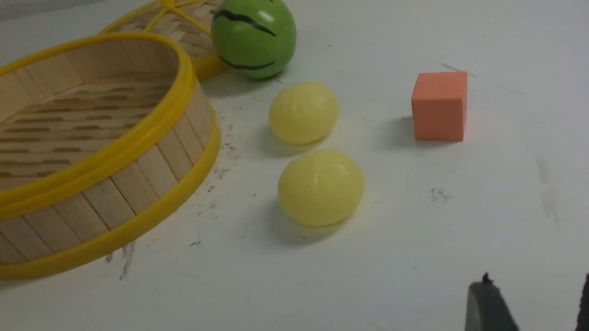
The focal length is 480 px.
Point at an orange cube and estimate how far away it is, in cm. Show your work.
Location: (440, 91)
Edge pixels: (438, 140), (439, 72)
Size in pixels = √((439 − 438)² + (140 − 72)²) = 68 px
Physical size ≈ 4.6 cm
Distance from the camera = focal length × physical size ÷ size in pixels = 480 × 4.6 ÷ 68 = 32.5 cm
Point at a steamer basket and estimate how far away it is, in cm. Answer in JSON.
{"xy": [122, 184], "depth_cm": 30.7}
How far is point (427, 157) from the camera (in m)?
0.331
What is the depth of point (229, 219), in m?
0.327
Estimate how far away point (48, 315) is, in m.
0.297
